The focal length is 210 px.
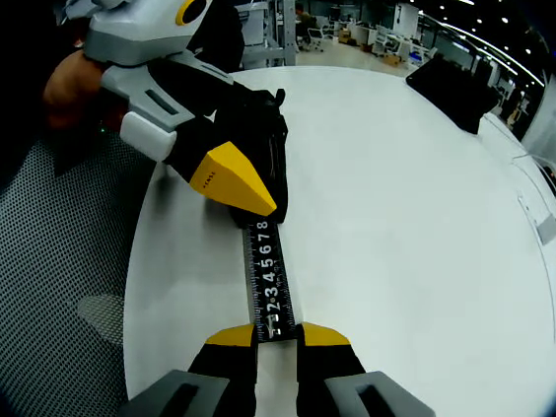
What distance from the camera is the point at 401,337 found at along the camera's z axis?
10.6cm

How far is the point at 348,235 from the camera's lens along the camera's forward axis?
0.152 m

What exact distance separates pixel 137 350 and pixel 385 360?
0.181 meters

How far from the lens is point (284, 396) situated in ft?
0.299

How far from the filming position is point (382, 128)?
9.00 inches

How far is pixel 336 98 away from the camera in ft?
0.903

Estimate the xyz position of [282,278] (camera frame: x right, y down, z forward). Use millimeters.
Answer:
(3, 45, 130)

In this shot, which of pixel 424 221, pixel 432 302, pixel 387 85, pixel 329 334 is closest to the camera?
pixel 329 334

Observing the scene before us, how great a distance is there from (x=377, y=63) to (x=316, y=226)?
3698 millimetres

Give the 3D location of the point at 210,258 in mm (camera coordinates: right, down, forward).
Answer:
(-50, 37, 147)

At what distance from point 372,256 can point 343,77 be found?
376 mm

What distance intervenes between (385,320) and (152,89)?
210 mm

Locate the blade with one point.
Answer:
(264,271)

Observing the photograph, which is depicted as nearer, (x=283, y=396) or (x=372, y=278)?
(x=283, y=396)

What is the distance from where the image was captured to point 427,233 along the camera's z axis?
149mm

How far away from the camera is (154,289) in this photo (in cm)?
13.3

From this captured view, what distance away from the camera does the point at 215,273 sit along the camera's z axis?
141mm
